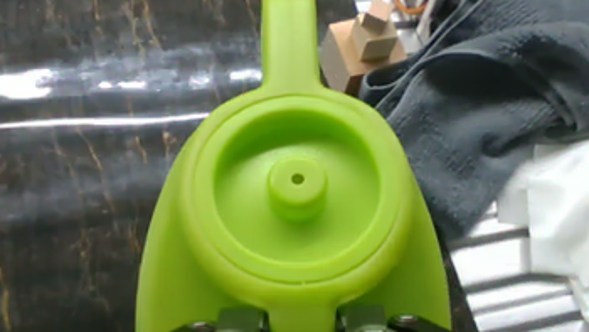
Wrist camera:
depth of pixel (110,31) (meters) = 0.712
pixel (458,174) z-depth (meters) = 0.661
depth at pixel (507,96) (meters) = 0.689
